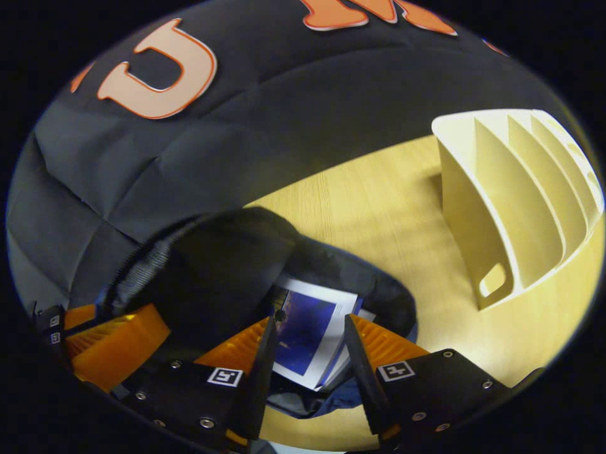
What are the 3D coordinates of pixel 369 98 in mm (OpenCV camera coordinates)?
(140, -308, 331)

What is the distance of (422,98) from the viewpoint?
0.31 metres

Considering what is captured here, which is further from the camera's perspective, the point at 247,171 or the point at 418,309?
the point at 247,171

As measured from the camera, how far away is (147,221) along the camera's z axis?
0.50 metres

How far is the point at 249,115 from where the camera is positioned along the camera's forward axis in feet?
1.18

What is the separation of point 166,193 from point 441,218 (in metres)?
0.69

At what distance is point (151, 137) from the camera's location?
358mm

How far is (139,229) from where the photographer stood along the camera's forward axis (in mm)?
495

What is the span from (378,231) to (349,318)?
0.837ft

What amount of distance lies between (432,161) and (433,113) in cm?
14.8

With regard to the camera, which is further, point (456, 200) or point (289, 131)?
point (289, 131)

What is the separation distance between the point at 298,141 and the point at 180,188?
1.244ft

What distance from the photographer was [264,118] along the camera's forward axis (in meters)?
0.37

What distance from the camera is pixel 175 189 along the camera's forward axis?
1.689 ft

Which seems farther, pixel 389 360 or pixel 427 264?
pixel 427 264

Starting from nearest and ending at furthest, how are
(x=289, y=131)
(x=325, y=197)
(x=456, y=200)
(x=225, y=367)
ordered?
(x=225, y=367) < (x=456, y=200) < (x=289, y=131) < (x=325, y=197)

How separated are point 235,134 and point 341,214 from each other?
12.41 inches

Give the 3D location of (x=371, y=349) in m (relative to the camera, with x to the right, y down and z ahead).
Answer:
(0.038, 0.076, 0.089)

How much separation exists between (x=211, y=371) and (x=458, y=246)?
354mm

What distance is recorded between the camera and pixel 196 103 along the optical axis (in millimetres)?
309

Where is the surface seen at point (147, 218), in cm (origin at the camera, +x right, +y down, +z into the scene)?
(-48.6, -3.5, 50.0)

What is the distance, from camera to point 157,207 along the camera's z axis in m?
0.51

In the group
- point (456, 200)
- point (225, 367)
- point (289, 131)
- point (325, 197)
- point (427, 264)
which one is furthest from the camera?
point (325, 197)
